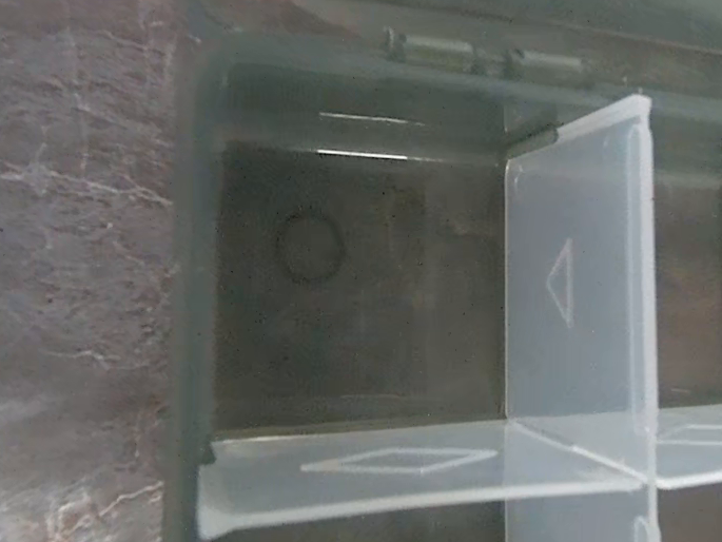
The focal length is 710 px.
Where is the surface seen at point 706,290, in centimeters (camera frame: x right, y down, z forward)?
(9.7, 0.5, 18.7)

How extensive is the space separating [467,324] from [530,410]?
0.024 metres

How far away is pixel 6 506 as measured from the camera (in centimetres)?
14.7

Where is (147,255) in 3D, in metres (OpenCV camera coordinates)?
(-0.043, -0.004, 0.154)

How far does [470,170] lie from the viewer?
0.168 m

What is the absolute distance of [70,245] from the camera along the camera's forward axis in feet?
0.494

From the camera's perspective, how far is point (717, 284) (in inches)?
7.37

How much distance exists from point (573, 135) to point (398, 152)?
1.67 inches

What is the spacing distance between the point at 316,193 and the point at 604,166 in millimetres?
64

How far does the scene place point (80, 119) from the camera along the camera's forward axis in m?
0.151

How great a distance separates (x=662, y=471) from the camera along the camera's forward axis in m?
0.120

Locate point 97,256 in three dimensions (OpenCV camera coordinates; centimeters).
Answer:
(-5.2, -0.3, 15.2)

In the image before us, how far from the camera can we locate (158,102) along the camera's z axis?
0.155 meters

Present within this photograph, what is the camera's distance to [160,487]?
15.4cm

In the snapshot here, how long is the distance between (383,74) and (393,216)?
49mm

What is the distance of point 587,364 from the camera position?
0.133m

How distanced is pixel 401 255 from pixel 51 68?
0.266 feet
